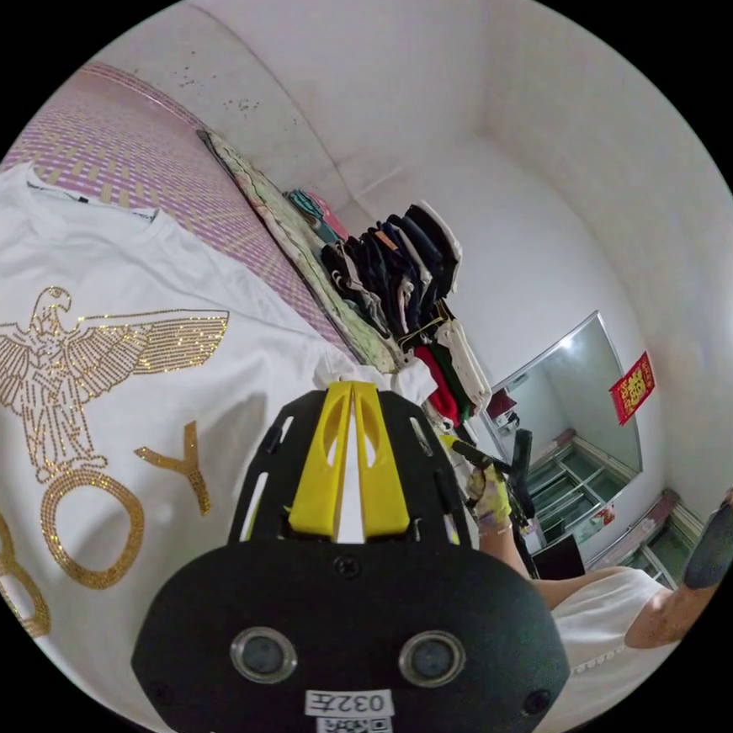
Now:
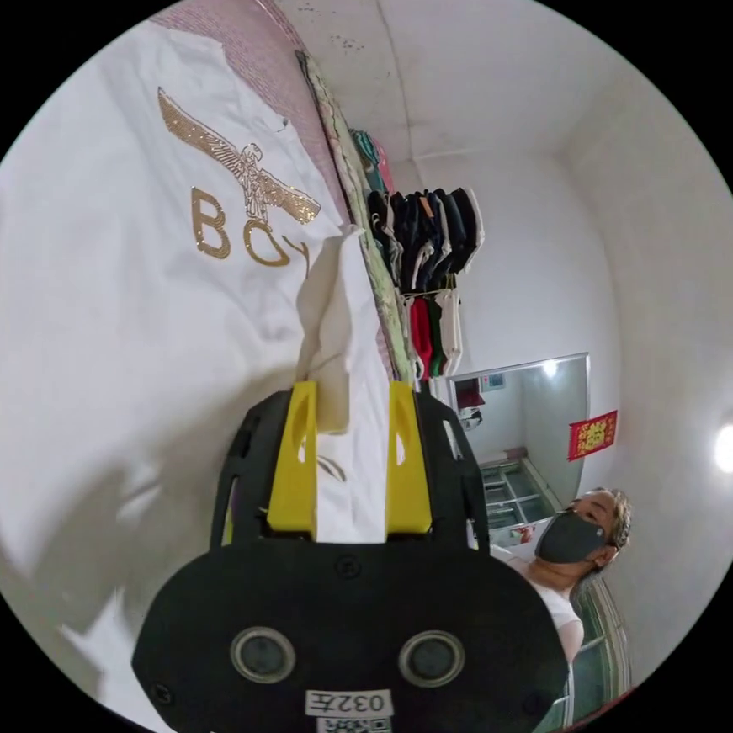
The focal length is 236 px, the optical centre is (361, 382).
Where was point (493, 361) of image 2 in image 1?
[511, 364]
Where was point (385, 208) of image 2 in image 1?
[343, 260]
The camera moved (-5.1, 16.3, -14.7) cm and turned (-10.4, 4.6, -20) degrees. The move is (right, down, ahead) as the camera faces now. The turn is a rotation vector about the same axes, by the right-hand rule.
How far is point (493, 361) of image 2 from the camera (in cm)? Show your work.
Same point in image 1: (511, 364)
Lens distortion: too large to triangulate
Depth by eye ≈ 222.1 cm
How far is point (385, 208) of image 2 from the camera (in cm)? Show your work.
Same point in image 1: (343, 260)
Lens distortion: too large to triangulate
Depth by eye ≈ 89.7 cm
